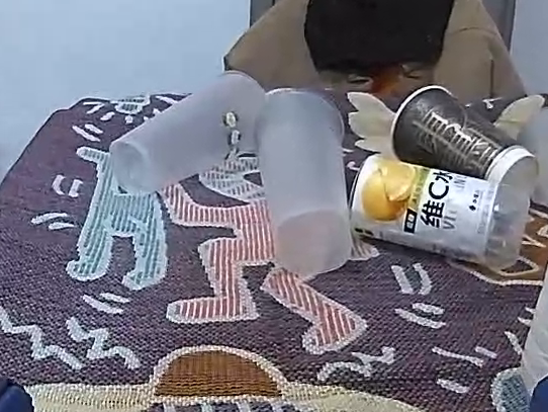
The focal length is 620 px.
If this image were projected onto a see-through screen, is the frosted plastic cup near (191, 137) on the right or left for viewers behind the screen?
Right.
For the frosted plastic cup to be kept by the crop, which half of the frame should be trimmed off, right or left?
Right.
